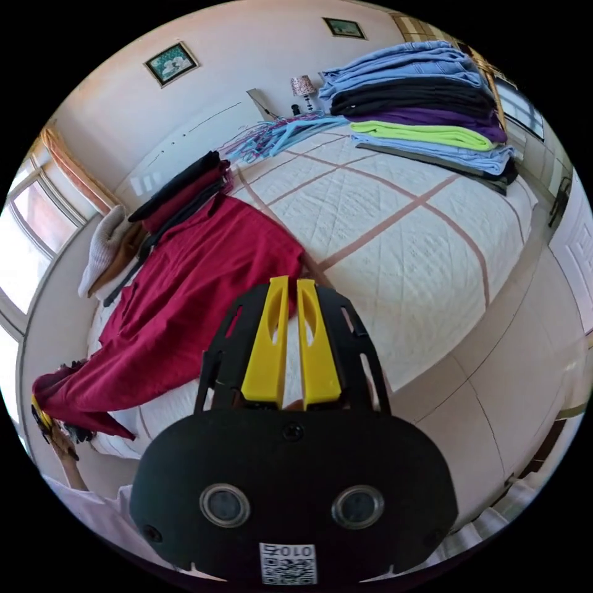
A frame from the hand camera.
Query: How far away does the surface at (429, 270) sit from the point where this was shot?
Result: 153 mm
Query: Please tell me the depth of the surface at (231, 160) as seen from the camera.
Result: 632 mm
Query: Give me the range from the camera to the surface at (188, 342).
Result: 211 mm
